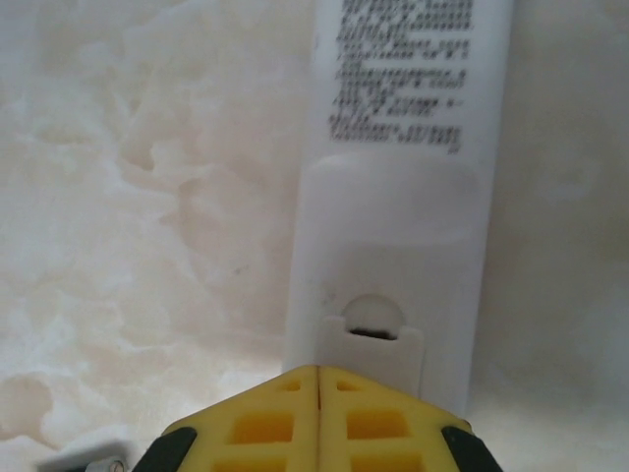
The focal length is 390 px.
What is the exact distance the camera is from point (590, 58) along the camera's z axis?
99 millimetres

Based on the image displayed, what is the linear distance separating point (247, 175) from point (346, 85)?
43 millimetres

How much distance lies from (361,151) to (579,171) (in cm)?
5.9

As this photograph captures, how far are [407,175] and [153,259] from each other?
88mm

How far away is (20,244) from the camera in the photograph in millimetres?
143

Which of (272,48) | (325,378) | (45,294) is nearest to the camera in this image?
(325,378)

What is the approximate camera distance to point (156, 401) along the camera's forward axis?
13.2cm

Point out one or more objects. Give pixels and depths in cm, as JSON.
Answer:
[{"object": "face-down remote control", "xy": [393, 246], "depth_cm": 9.4}]

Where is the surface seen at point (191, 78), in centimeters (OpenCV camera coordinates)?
(-4.0, -5.3, 12.5)

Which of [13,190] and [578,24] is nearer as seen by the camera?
[578,24]

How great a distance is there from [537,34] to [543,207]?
4.6cm

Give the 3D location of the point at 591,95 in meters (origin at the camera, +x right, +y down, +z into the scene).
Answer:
(0.072, -0.037, 0.099)

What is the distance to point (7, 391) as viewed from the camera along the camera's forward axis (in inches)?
5.79

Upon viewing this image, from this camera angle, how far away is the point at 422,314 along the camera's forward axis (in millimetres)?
93

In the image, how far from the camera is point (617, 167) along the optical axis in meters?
0.098

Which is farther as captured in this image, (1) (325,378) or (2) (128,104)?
(2) (128,104)

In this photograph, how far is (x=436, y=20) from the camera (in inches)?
3.52

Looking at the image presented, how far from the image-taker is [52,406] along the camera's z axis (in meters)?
0.142
